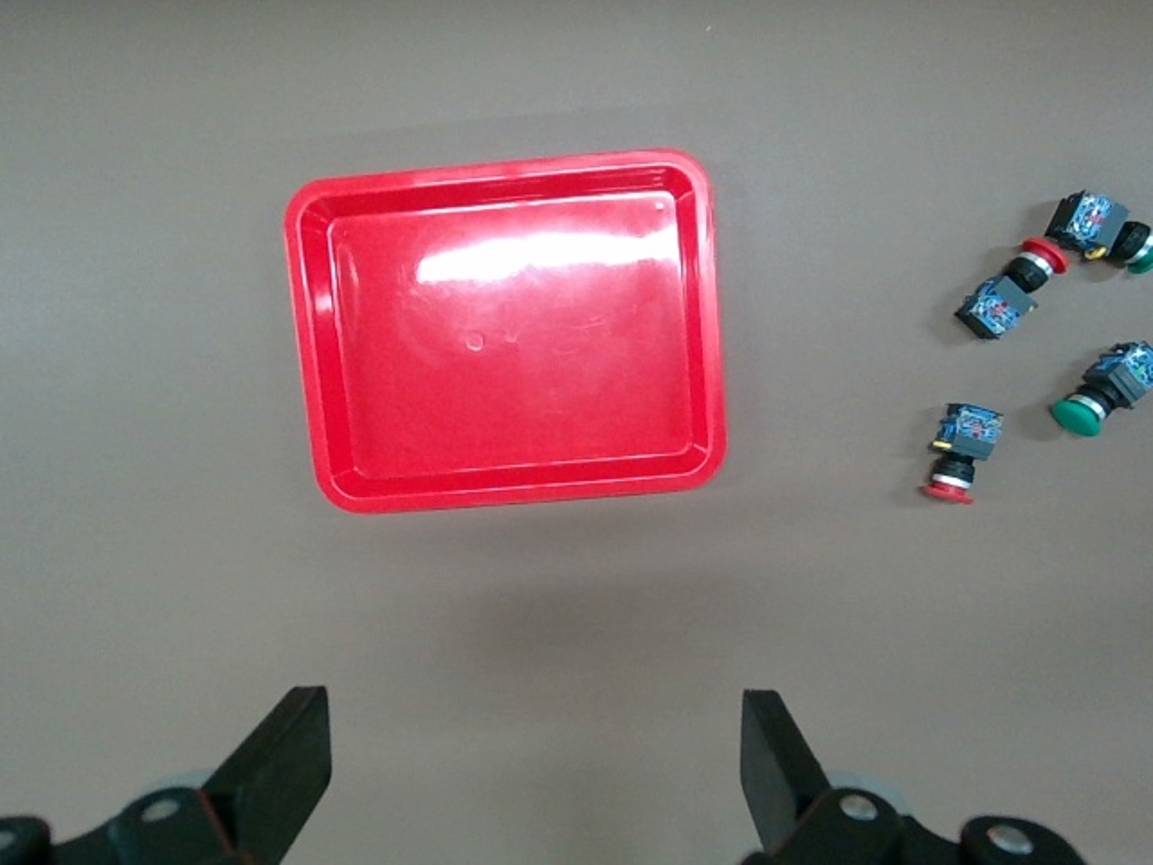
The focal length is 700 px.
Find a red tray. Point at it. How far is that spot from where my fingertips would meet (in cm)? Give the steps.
Where the fingertips would meet: at (538, 704), depth ≈ 16.4 cm
Red tray: at (510, 332), depth ≈ 57.1 cm
Forward = object depth - fingertip depth = 57.1 - 16.4 = 40.7 cm
Right of the fingertips ≈ -4.8 cm
Down from the fingertips ≈ -15.0 cm
Distance = sqrt(forward^2 + right^2 + down^2) = sqrt(40.7^2 + (-4.8)^2 + (-15.0)^2) = 43.6 cm
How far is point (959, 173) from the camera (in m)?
0.552
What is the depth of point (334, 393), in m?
0.569
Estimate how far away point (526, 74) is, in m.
0.546
